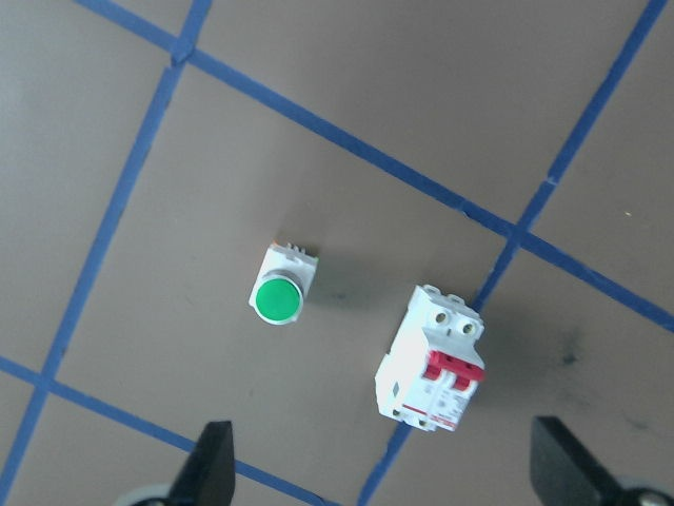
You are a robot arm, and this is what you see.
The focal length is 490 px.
Point (301, 399) is less than 0.2 m from camera, true? Answer yes or no. No.
depth from camera for the white circuit breaker
A rough figure will do. 0.26 m.
How far apart are point (20, 105) and point (197, 196) in real space, point to point? A rough figure will do. 0.12 m.
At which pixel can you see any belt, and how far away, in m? I can't spot any belt.
